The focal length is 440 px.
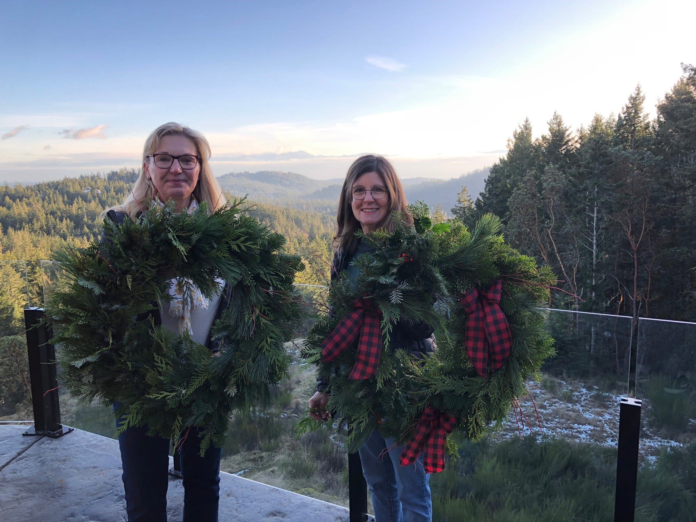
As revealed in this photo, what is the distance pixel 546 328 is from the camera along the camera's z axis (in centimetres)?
173

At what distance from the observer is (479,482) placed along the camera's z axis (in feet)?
6.64

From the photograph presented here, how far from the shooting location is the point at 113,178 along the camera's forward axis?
3694cm

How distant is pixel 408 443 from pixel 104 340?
3.58 ft

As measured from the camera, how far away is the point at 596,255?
2288 centimetres

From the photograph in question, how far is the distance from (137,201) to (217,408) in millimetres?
869

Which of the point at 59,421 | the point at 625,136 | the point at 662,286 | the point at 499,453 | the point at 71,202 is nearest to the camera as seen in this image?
the point at 499,453

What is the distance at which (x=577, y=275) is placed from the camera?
22891 millimetres

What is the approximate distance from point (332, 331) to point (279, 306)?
25cm

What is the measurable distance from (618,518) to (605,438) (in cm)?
29

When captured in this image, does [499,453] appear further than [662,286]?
No

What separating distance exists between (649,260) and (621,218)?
2.39 meters

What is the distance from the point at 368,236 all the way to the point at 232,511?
1.83 metres

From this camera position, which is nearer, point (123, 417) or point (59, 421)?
point (123, 417)

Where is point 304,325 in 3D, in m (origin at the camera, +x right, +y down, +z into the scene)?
(-0.18, 0.26, 1.81)

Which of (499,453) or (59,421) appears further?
(59,421)

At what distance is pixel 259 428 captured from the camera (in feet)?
8.34

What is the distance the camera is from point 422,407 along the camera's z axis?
1.54 metres

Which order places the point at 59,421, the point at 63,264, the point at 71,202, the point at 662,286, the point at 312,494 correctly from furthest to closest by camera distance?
the point at 71,202 > the point at 662,286 > the point at 59,421 > the point at 312,494 > the point at 63,264

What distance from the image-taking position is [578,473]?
6.05ft

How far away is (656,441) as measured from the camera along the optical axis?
1.72 m

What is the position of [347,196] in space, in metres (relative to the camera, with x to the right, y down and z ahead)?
(0.00, -0.29, 2.01)

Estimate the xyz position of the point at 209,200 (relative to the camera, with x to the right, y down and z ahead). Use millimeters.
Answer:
(-603, -264, 1932)
